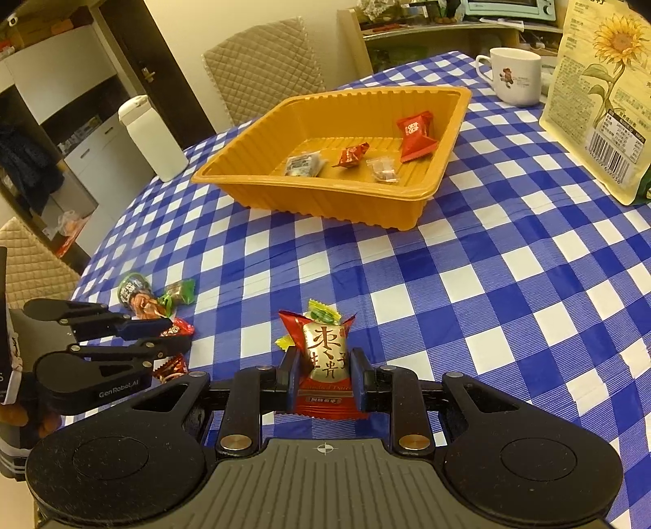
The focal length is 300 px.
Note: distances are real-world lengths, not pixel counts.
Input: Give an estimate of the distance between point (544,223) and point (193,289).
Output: 0.346 m
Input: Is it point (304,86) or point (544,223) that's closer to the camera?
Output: point (544,223)
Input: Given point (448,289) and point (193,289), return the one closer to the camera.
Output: point (448,289)
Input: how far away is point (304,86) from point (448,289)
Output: 1.172 m
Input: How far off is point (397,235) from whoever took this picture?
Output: 0.255 m
